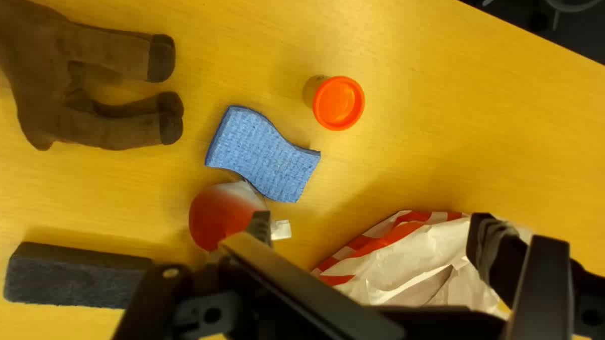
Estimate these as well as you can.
What depth does the camera see pixel column 144, row 10 at (cm)? Approximately 31.2 centimeters.
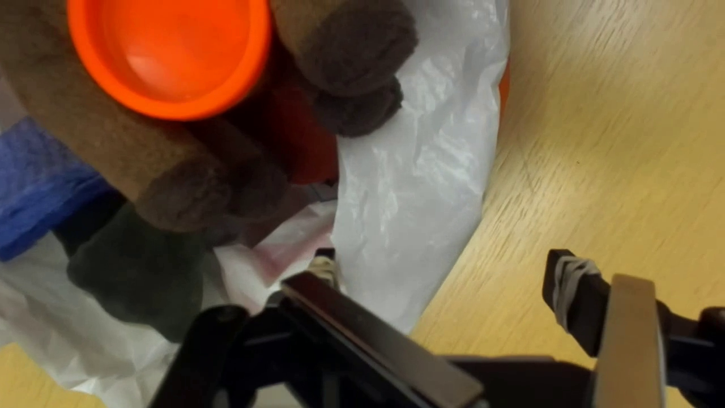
What depth does the camera see pixel column 413, row 86 at (cm)? Approximately 15.2 centimeters.
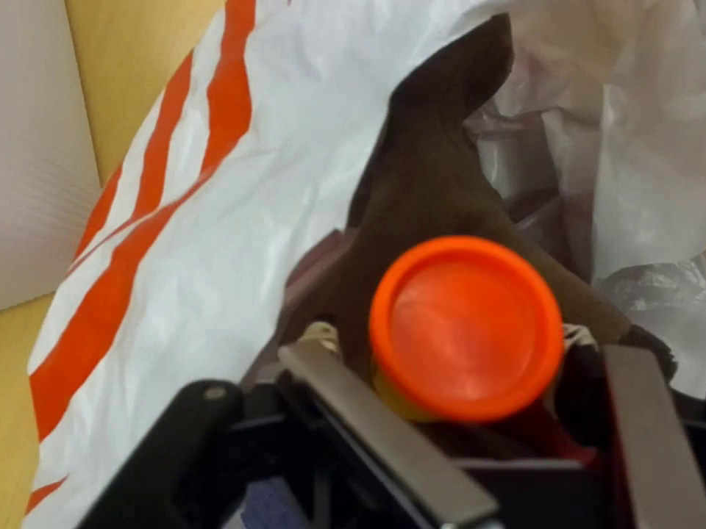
What depth does the camera see pixel column 556, row 95 at (cm)? Approximately 25.3 centimeters.
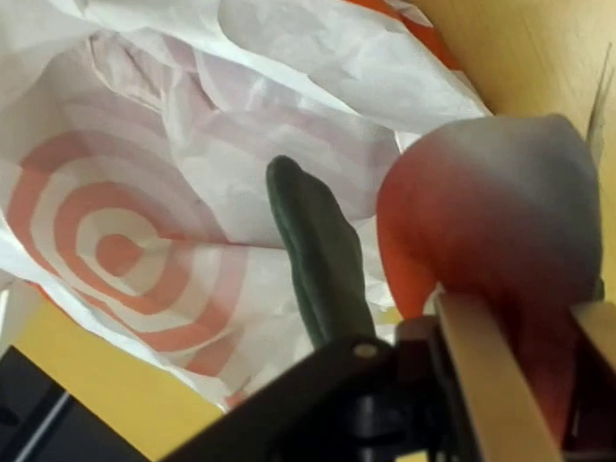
What depth does the camera see pixel column 579, row 357 at (cm)? Approximately 12.0 centimeters.
